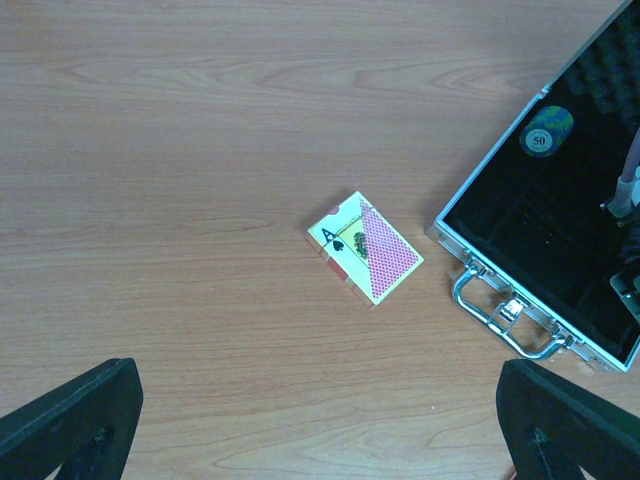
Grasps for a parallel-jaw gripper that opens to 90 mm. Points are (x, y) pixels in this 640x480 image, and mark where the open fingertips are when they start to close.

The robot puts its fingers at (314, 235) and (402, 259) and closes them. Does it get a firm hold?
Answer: No

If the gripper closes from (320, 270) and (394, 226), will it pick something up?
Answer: Yes

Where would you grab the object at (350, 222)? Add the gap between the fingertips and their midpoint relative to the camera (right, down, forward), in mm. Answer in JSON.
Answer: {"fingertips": [[327, 280], [394, 223]], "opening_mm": 87, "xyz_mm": [43, 8, 368]}

